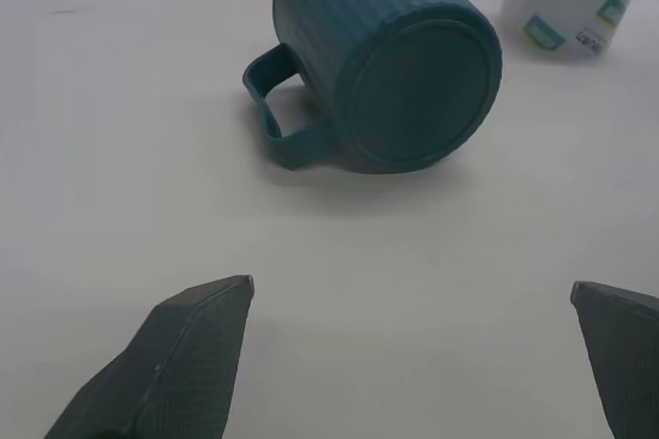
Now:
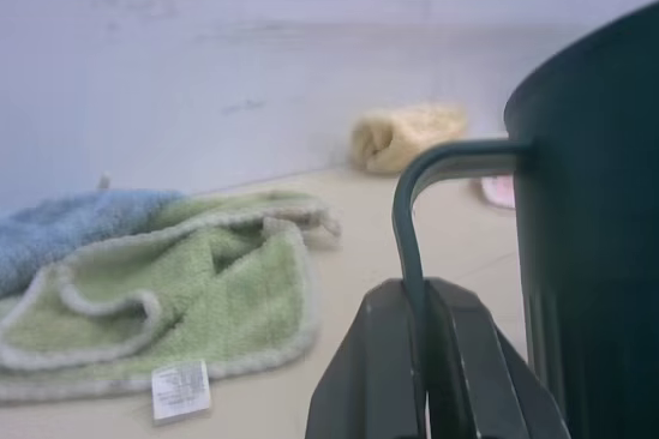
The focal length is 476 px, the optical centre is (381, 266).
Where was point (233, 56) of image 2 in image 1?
out of view
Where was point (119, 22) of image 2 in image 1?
out of view
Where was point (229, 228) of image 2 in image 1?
out of view
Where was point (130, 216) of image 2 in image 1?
out of view
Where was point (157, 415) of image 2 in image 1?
out of view
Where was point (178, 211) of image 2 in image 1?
out of view
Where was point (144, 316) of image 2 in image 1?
out of view
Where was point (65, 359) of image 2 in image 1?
out of view
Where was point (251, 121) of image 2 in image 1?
out of view
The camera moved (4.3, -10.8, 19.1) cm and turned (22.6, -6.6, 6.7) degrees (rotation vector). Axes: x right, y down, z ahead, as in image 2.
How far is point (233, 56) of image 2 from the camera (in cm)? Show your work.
Match in image 1: out of view, so can't triangulate
Depth by eye ≈ 47.6 cm
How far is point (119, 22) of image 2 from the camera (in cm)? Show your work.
Match in image 1: out of view, so can't triangulate
Depth by eye ≈ 41.3 cm
